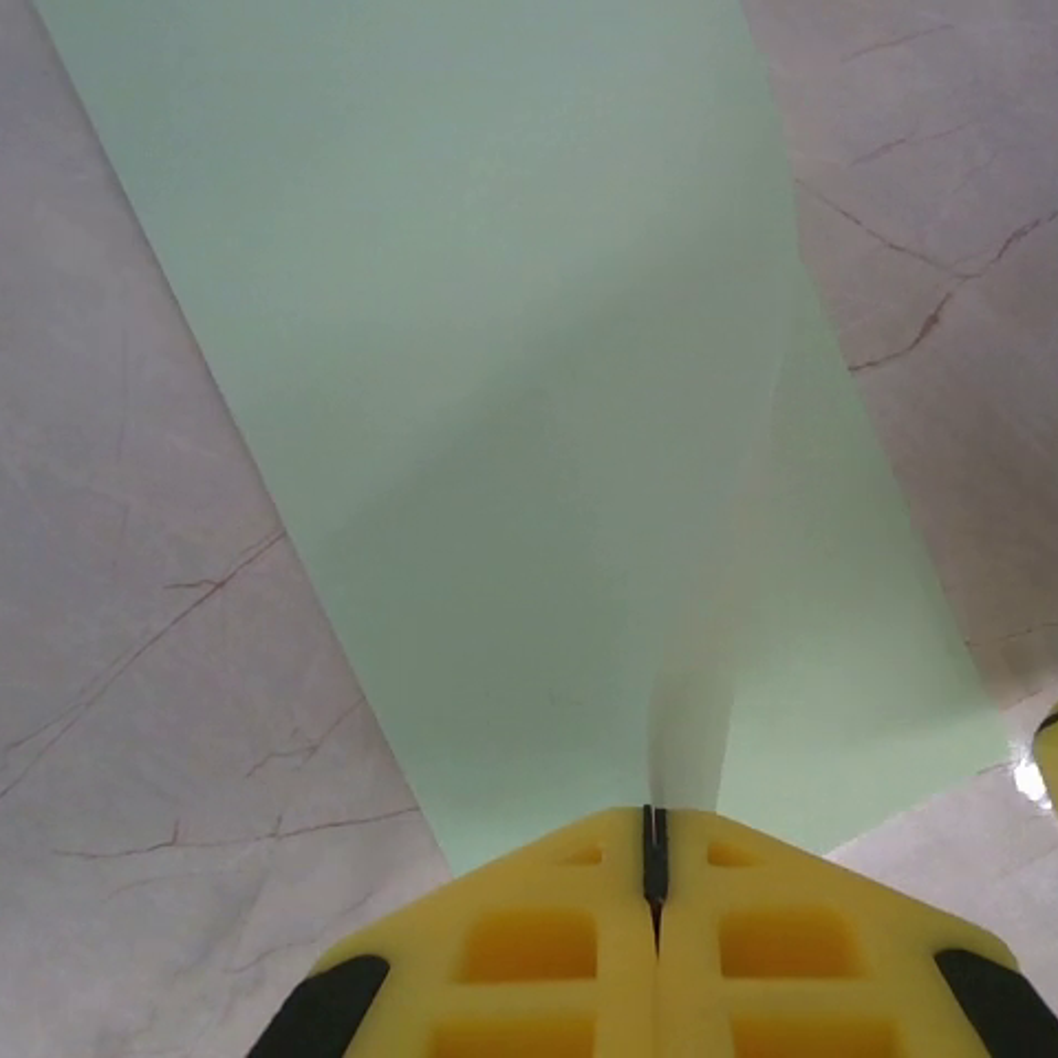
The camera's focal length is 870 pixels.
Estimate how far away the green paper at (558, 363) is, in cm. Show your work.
Actual size ~ 9.5 cm
Endpoints: (274, 497), (797, 251)
Size in pixels = sqrt((797 - 274)**2 + (497 - 251)**2) = 578 px
Depth = focal length * actual size / size in pixels = 870 * 9.5 / 578 = 14.3 cm
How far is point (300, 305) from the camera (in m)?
0.134
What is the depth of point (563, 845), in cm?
8.0
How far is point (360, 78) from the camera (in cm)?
13.6
